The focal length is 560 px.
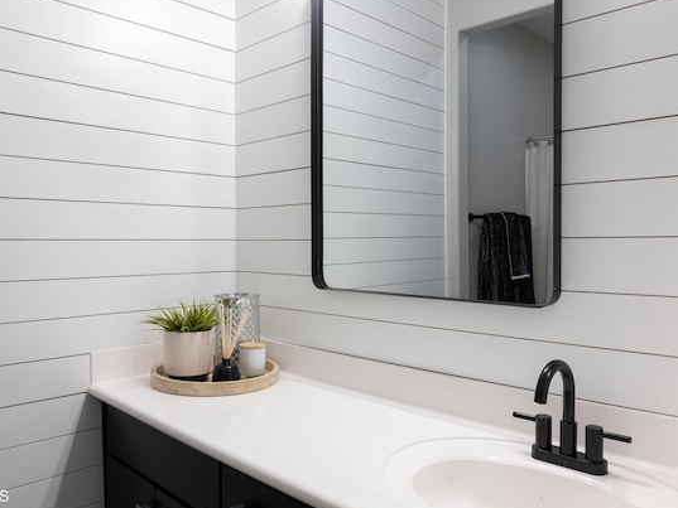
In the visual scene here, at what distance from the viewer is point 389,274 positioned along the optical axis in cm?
147

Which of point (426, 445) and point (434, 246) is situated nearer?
point (426, 445)

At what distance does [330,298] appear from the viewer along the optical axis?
1594 mm

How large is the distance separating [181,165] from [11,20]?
57cm

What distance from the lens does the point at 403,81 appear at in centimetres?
144

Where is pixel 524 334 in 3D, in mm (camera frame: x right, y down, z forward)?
(391, 170, 1194)

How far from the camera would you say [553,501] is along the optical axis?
1.02 meters

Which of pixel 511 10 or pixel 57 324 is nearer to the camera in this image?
pixel 511 10

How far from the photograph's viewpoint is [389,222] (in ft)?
4.87

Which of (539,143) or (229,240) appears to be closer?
(539,143)

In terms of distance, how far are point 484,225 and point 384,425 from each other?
49 cm

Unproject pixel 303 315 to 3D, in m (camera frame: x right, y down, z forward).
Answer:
(-0.11, 0.18, 1.67)

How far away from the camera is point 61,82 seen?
1450 mm

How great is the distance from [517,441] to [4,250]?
1.27 metres

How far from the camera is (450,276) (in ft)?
4.32

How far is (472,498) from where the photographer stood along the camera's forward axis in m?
1.08

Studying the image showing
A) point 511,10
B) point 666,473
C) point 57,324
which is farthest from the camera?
point 57,324

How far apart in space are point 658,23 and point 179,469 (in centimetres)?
131

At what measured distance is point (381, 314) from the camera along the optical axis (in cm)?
146

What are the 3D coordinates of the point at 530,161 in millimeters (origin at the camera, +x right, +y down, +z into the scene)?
(398, -191, 1172)

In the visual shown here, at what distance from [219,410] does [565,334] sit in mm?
794

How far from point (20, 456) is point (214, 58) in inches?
50.7

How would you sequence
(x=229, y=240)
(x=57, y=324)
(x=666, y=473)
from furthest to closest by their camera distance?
1. (x=229, y=240)
2. (x=57, y=324)
3. (x=666, y=473)
